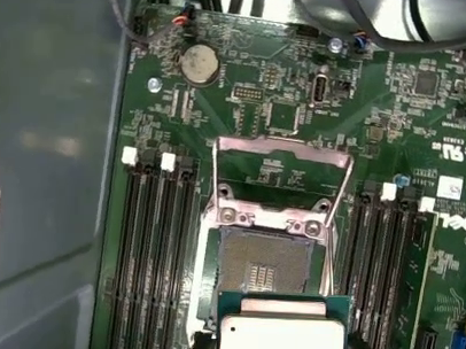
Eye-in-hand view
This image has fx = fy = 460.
Operator: Is distance camera to the spot at (356,214) smaller than 0.16 metres? Answer yes or no.
Robot: No.
Operator: please estimate depth for the spot at (361,166)
Give it in m.
Robot: Along the camera's viewing axis, the spot at (361,166) is 0.247 metres out.
Operator: Depth ordering question: the spot at (219,324) in front of the spot at (299,97) relative to the camera? Answer yes or no.
Robot: Yes.
